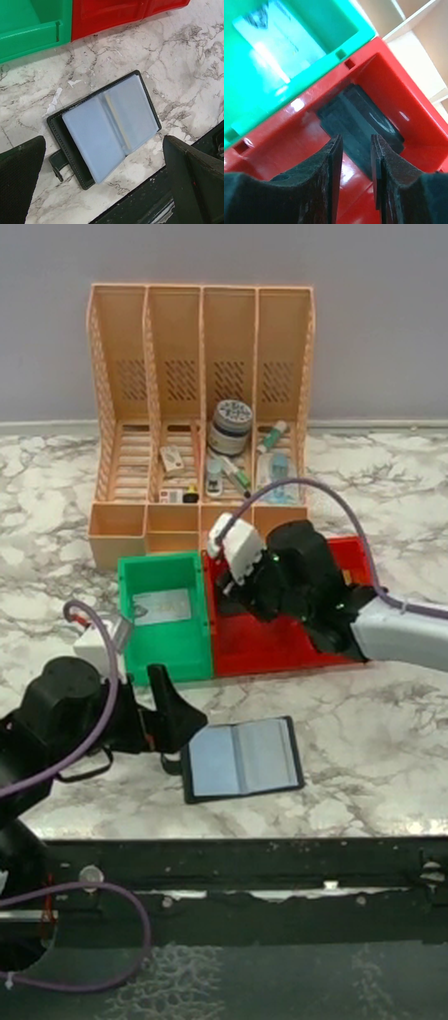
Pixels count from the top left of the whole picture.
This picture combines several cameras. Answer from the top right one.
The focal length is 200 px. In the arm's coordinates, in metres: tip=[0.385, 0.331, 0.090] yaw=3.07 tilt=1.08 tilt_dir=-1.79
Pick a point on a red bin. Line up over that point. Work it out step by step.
Red bin: pixel (428, 121)
Going straight down, the gripper lands at: (341, 141)
Error right in the picture ~ 0.061 m
Error up in the picture ~ 0.014 m
Picture right, in the arm's axes = (cos(yaw), sin(yaw)) = (cos(3.07), sin(3.07)) = (-0.997, 0.072)
Picture up, in the arm's axes = (-sin(yaw), cos(yaw)) = (-0.072, -0.997)
Move = error right * picture right + error up * picture up = 0.061 * (-0.997, 0.072) + 0.014 * (-0.072, -0.997) = (-0.062, -0.010) m
New position = tip + move = (0.385, 0.331) + (-0.062, -0.010) = (0.323, 0.321) m
Distance to move = sqrt((-0.062)**2 + (-0.010)**2) = 0.063 m
Lined up before moving (within 0.02 m)? 0.063 >= 0.02, so no
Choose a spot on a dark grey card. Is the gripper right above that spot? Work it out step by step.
Dark grey card: pixel (372, 116)
Going straight down, the gripper lands at: (341, 141)
Error right in the picture ~ 0.034 m
Error up in the picture ~ 0.029 m
Picture right, in the arm's axes = (cos(yaw), sin(yaw)) = (cos(3.07), sin(3.07)) = (-0.997, 0.072)
Picture up, in the arm's axes = (-sin(yaw), cos(yaw)) = (-0.072, -0.997)
Move = error right * picture right + error up * picture up = 0.034 * (-0.997, 0.072) + 0.029 * (-0.072, -0.997) = (-0.036, -0.026) m
New position = tip + move = (0.385, 0.331) + (-0.036, -0.026) = (0.349, 0.305) m
Distance to move = sqrt((-0.036)**2 + (-0.026)**2) = 0.044 m
Lined up (within 0.02 m)? 0.044 >= 0.02, so no
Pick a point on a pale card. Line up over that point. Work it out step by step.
Pale card: pixel (276, 37)
Going straight down, the gripper lands at: (341, 141)
Error right in the picture ~ -0.071 m
Error up in the picture ~ 0.106 m
Picture right, in the arm's axes = (cos(yaw), sin(yaw)) = (cos(3.07), sin(3.07)) = (-0.997, 0.072)
Picture up, in the arm's axes = (-sin(yaw), cos(yaw)) = (-0.072, -0.997)
Move = error right * picture right + error up * picture up = -0.071 * (-0.997, 0.072) + 0.106 * (-0.072, -0.997) = (0.063, -0.111) m
New position = tip + move = (0.385, 0.331) + (0.063, -0.111) = (0.448, 0.220) m
Distance to move = sqrt(0.063**2 + (-0.111)**2) = 0.128 m
Lined up before moving (within 0.02 m)? 0.128 >= 0.02, so no
